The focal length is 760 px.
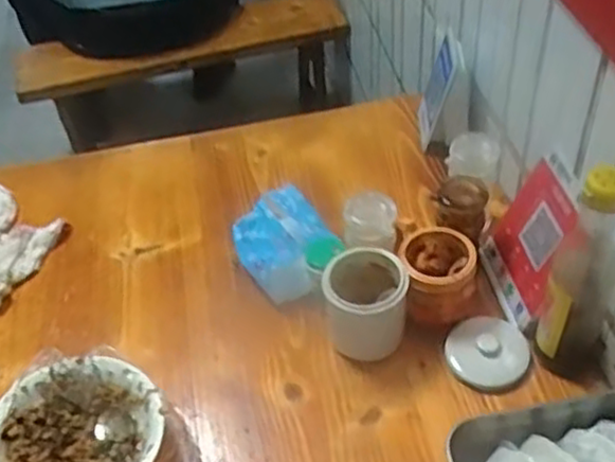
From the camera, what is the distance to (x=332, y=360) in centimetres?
81.4

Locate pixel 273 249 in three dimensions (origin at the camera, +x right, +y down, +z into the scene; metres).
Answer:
(-0.038, 0.021, 0.863)

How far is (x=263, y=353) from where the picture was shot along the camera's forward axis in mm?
831

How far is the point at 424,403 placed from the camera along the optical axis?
768 millimetres

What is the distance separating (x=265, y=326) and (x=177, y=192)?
0.260 m

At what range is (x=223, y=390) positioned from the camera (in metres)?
0.807

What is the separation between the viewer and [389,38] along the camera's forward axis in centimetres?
146.4

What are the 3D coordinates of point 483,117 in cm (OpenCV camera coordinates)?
(23.2, -15.0, 99.3)

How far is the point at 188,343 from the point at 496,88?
0.486 meters

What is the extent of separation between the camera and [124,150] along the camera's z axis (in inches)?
43.44

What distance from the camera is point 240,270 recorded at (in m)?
0.915

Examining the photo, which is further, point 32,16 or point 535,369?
point 32,16

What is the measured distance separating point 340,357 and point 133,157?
46.1cm

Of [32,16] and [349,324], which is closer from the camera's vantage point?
[349,324]

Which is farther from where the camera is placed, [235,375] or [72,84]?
[72,84]

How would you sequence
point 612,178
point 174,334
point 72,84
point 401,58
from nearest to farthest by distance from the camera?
1. point 612,178
2. point 174,334
3. point 401,58
4. point 72,84

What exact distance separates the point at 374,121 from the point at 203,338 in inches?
17.02

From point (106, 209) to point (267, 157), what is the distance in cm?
22.7

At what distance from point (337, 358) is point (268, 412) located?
9.3 cm

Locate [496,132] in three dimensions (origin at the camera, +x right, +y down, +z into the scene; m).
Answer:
(0.241, -0.125, 0.955)

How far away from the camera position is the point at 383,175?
1.008 m

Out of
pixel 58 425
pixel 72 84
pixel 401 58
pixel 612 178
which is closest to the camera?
pixel 612 178

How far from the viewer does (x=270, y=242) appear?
2.859 ft
